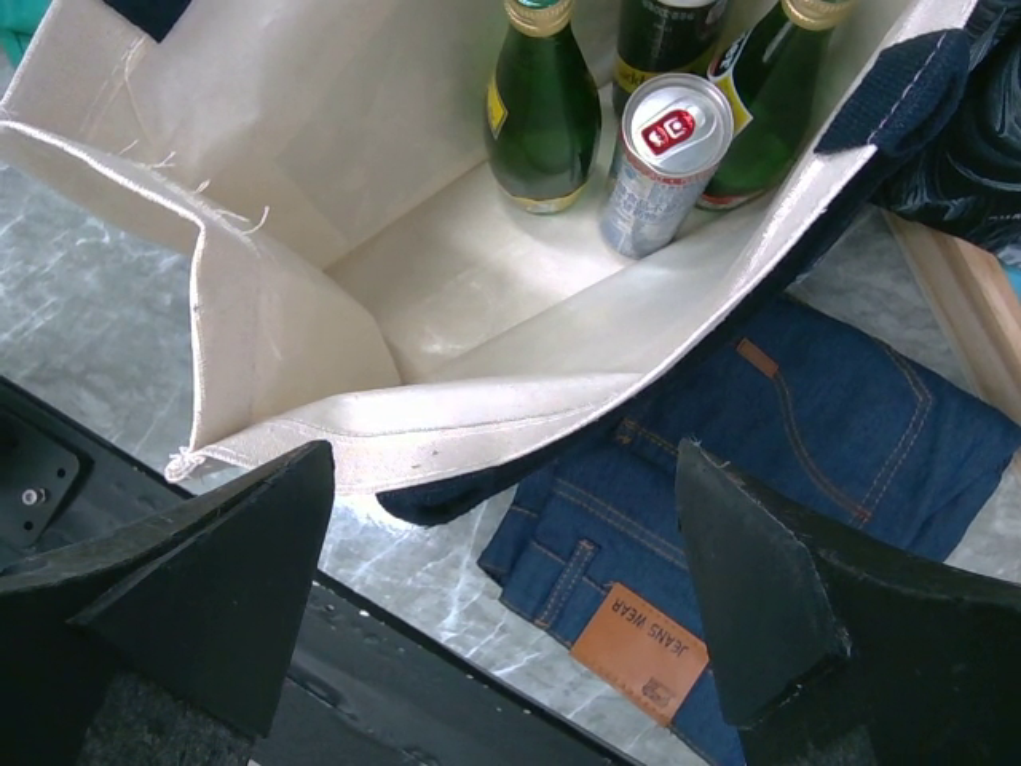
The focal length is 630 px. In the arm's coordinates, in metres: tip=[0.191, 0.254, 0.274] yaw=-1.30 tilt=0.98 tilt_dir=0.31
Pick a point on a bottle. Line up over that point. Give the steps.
Bottle: at (544, 118)
Spot straight below the gripper: (514, 455)
Offset right in the image ≈ 0.005 m
Offset up in the image ≈ 0.166 m
Image right, in the arm's axes = (cos(yaw), sin(yaw)) = (cos(-1.30), sin(-1.30)) = (0.267, -0.964)
Image up, in the arm's axes = (-sin(yaw), cos(yaw)) = (0.964, 0.267)
Move = offset right * image right + offset up * image up = 0.005 * (0.267, -0.964) + 0.166 * (0.964, 0.267) = (0.161, 0.040) m
New position = tip + move = (0.191, 0.254) + (0.161, 0.040) = (0.352, 0.294) m
Distance to move = sqrt(0.161^2 + 0.040^2) = 0.166 m
Lined up already (within 0.02 m)? 0.166 >= 0.02, so no
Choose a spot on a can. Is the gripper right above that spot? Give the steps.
Can: at (675, 136)
Spot straight below the gripper: (514, 455)
Offset right in the image ≈ 0.067 m
Offset up in the image ≈ 0.147 m
Image right, in the arm's axes = (cos(yaw), sin(yaw)) = (cos(-1.30), sin(-1.30)) = (0.267, -0.964)
Image up, in the arm's axes = (-sin(yaw), cos(yaw)) = (0.964, 0.267)
Move = offset right * image right + offset up * image up = 0.067 * (0.267, -0.964) + 0.147 * (0.964, 0.267) = (0.160, -0.025) m
New position = tip + move = (0.191, 0.254) + (0.160, -0.025) = (0.351, 0.229) m
Distance to move = sqrt(0.160^2 + (-0.025)^2) = 0.162 m
Lined up (within 0.02 m)? 0.162 >= 0.02, so no
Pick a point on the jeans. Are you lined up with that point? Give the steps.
Jeans: at (855, 431)
Spot straight below the gripper: (514, 455)
Offset right in the image ≈ 0.189 m
Offset up in the image ≈ 0.012 m
Image right, in the arm's axes = (cos(yaw), sin(yaw)) = (cos(-1.30), sin(-1.30)) = (0.267, -0.964)
Image up, in the arm's axes = (-sin(yaw), cos(yaw)) = (0.964, 0.267)
Move = offset right * image right + offset up * image up = 0.189 * (0.267, -0.964) + 0.012 * (0.964, 0.267) = (0.062, -0.179) m
New position = tip + move = (0.191, 0.254) + (0.062, -0.179) = (0.253, 0.075) m
Distance to move = sqrt(0.062^2 + (-0.179)^2) = 0.189 m
Lined up (within 0.02 m)? 0.189 >= 0.02, so no
